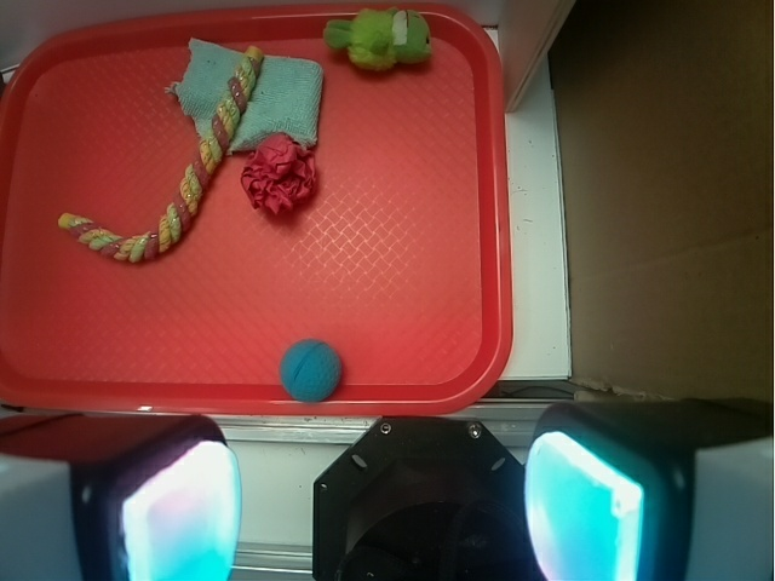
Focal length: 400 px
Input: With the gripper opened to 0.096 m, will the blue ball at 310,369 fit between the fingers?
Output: Yes
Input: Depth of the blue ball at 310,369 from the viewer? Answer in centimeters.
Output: 26.3 cm
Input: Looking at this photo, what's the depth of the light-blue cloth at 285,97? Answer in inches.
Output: 11.8 in
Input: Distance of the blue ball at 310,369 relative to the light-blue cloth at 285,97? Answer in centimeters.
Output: 20.5 cm
